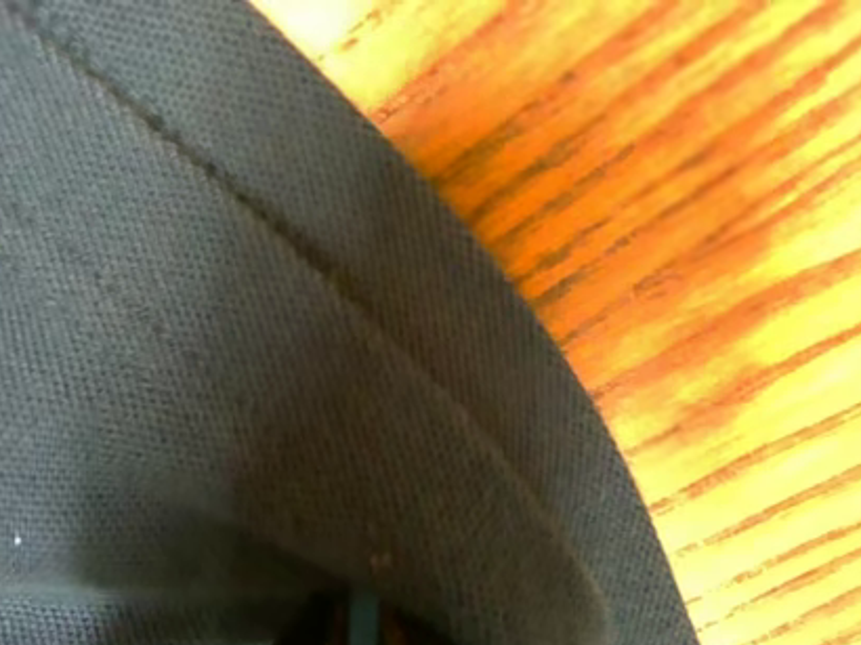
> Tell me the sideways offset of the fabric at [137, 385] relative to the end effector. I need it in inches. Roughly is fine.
1 inch left
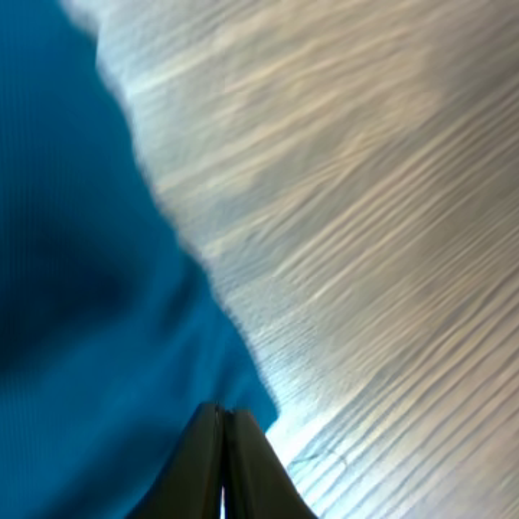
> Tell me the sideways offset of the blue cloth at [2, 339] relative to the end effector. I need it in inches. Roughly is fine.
3 inches left
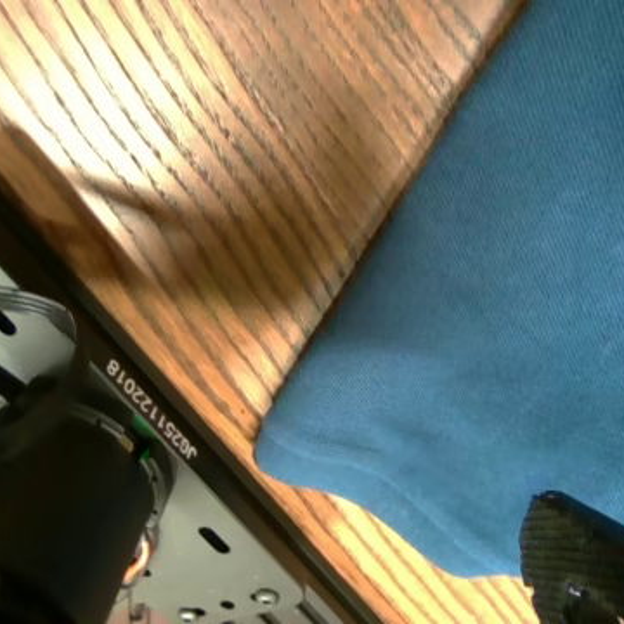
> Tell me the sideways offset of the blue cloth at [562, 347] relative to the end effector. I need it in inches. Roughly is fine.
4 inches right
